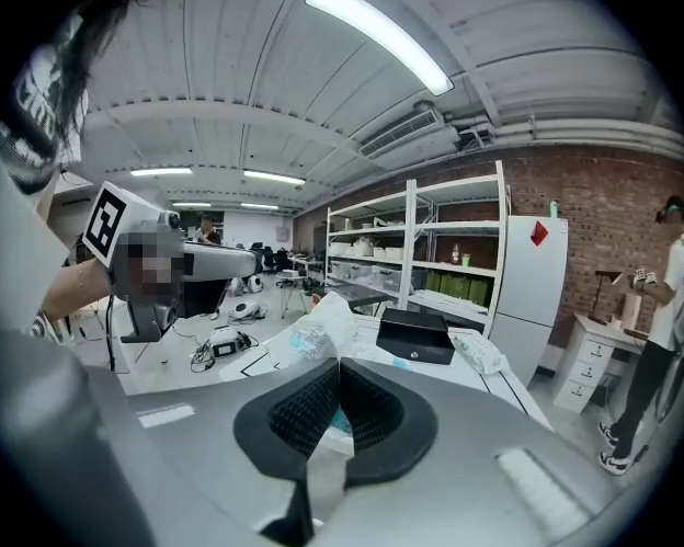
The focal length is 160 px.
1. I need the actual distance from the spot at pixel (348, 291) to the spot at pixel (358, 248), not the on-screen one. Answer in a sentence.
A straight line from the spot at pixel (348, 291) to the spot at pixel (358, 248) would be 1.1 m long.
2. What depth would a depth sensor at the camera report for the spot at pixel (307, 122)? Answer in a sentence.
The camera sees the spot at pixel (307, 122) at a depth of 1.8 m.
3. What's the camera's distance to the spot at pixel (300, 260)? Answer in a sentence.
In camera coordinates, the spot at pixel (300, 260) has a depth of 4.7 m.
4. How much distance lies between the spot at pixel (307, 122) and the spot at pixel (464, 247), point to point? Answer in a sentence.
The vector from the spot at pixel (307, 122) to the spot at pixel (464, 247) has a length of 2.7 m.
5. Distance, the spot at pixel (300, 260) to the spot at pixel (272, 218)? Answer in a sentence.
Measured in 3D, the distance from the spot at pixel (300, 260) to the spot at pixel (272, 218) is 2.1 m.
